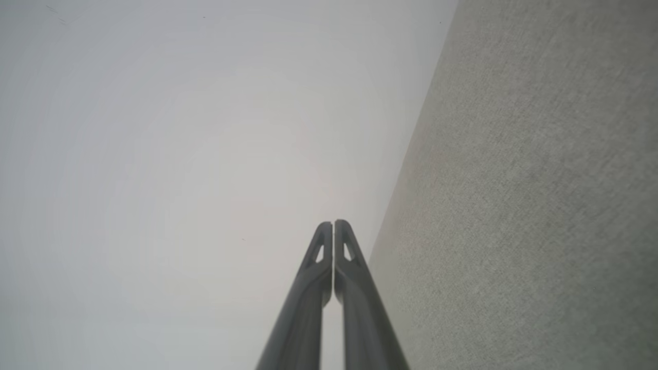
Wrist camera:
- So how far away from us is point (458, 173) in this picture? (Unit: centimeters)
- 23.9 cm
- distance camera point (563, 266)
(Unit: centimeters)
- 13.3 cm
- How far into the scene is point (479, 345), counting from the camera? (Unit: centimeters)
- 18.7 cm
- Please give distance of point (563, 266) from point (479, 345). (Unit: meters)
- 0.096 m
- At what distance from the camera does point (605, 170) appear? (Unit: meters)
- 0.116 m
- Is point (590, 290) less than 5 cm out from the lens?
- no
